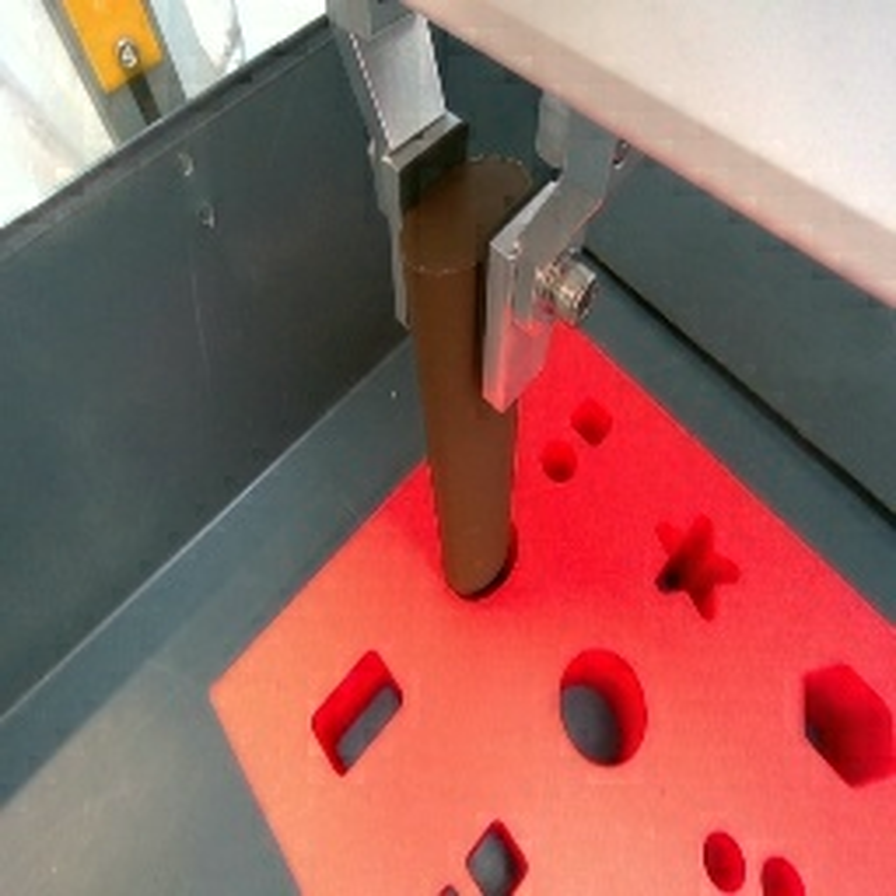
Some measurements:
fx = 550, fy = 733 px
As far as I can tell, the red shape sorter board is 22.4 cm from the camera.
